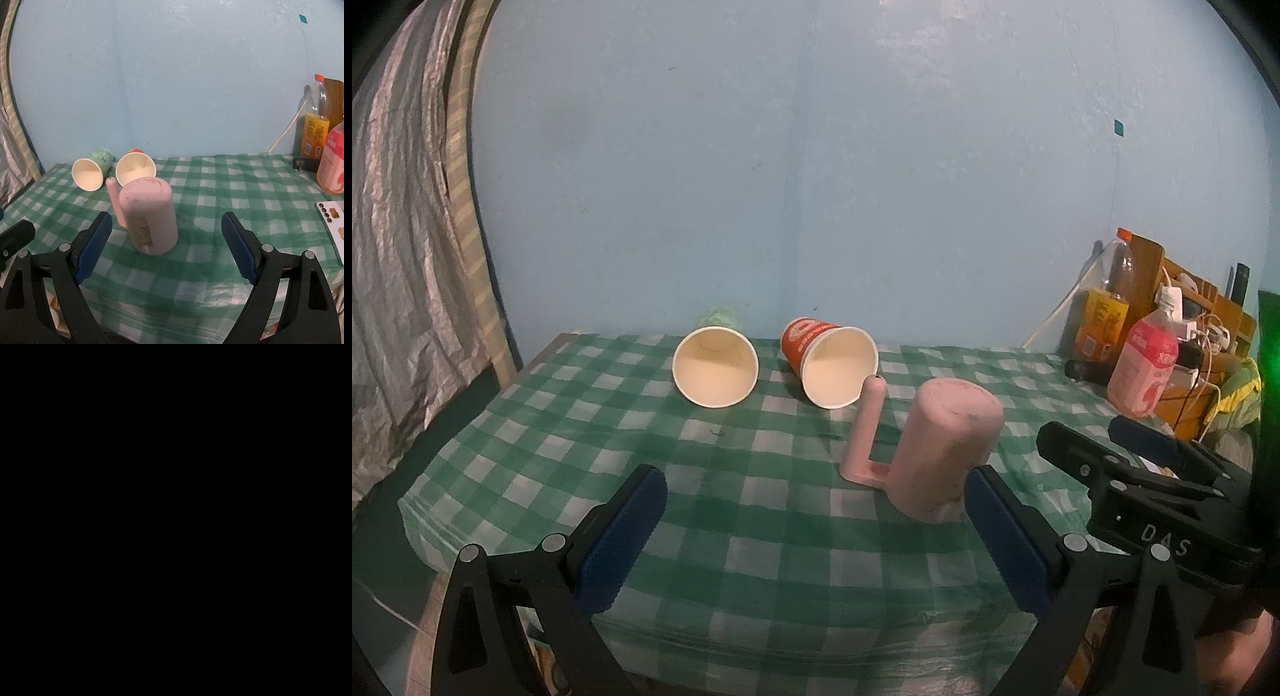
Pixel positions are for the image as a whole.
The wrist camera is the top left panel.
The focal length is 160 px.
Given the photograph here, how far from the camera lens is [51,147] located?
53.9 cm

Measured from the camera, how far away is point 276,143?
0.430 metres

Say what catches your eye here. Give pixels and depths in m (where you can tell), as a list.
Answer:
- phone (339,231)
- pink cup (151,214): 0.181 m

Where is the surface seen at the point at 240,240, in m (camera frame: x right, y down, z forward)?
(0.038, 0.037, 0.078)

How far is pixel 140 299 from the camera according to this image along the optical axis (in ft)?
0.513

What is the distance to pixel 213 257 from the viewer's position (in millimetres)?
204

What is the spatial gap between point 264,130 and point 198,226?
0.353 meters

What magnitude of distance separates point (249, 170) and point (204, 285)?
0.309 m

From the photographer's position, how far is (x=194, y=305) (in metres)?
0.146

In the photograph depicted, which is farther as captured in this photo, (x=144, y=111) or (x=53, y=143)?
(x=53, y=143)

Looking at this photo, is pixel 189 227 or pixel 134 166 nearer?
pixel 189 227

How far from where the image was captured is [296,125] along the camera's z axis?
15.30 inches

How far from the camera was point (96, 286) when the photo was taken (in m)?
0.170

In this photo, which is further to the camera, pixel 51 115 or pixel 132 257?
pixel 51 115

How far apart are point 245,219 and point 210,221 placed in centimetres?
6.2

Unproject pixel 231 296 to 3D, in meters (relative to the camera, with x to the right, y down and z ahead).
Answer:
(0.074, 0.153, 0.147)

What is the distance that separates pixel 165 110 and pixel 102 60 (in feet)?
0.817

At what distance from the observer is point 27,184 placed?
1.692ft
